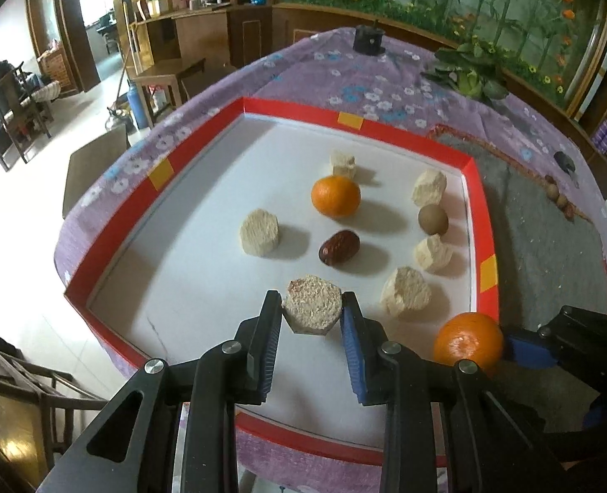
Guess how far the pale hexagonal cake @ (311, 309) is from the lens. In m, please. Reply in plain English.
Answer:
The estimated depth of the pale hexagonal cake @ (311, 309) from the camera is 0.108 m.
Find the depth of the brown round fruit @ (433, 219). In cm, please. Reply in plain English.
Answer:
The brown round fruit @ (433, 219) lies at roughly 17.1 cm from the camera.
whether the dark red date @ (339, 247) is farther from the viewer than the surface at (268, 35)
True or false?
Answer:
false
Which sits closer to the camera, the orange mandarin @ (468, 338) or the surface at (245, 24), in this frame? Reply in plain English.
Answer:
Measured from the camera, the closer of the orange mandarin @ (468, 338) and the surface at (245, 24) is the orange mandarin @ (468, 338).
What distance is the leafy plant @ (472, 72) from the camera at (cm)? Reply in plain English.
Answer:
The camera is separated from the leafy plant @ (472, 72) by 32.3 cm.
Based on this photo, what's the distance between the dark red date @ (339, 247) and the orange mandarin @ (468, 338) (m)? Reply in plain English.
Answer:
A straight line from the dark red date @ (339, 247) to the orange mandarin @ (468, 338) would be 0.091 m long.
